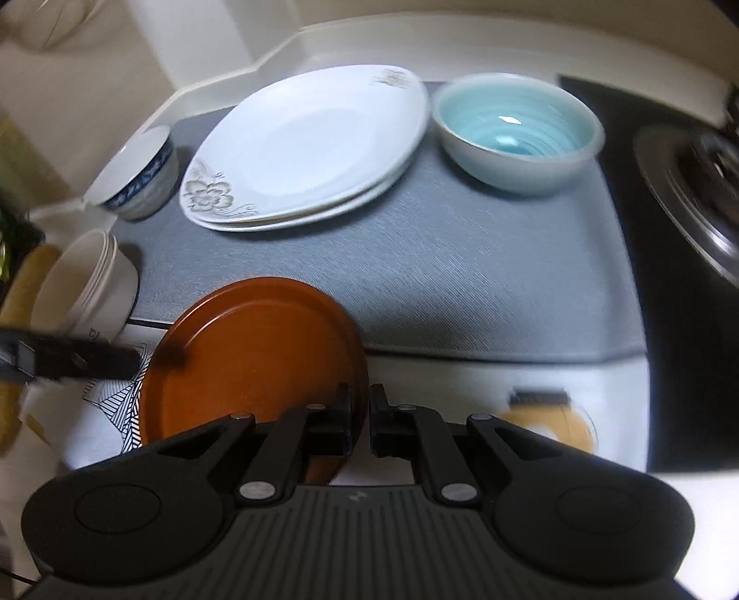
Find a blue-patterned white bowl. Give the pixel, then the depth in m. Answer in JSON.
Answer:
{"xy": [138, 173], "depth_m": 0.257}

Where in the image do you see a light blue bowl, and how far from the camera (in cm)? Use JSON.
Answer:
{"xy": [517, 131], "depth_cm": 23.0}

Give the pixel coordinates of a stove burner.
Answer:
(693, 180)

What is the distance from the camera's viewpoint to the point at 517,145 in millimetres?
231

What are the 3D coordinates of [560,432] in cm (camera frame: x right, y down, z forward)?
(9.8, 5.9, 14.5)

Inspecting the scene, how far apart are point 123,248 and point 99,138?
161 millimetres

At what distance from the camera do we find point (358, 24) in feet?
1.20

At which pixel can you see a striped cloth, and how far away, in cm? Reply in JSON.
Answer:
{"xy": [115, 396], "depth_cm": 20.9}

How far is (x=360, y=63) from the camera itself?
376 mm

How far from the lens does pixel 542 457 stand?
68 mm

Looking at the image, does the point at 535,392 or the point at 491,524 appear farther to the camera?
the point at 535,392

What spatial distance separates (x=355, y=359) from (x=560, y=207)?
0.557 feet

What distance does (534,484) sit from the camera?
0.06 m

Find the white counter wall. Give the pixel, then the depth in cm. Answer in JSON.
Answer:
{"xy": [415, 41], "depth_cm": 36.7}

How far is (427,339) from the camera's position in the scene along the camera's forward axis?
7.21 inches

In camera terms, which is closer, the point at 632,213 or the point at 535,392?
the point at 535,392

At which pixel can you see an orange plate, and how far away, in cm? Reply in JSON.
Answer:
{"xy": [254, 355], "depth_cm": 17.8}

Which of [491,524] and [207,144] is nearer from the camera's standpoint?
[491,524]

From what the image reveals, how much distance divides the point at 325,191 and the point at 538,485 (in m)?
0.23

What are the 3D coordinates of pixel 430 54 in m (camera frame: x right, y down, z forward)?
(0.090, -0.329, 0.352)

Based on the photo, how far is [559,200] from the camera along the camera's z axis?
20.3 centimetres

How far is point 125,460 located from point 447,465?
0.07m

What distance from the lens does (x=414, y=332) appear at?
0.19 meters
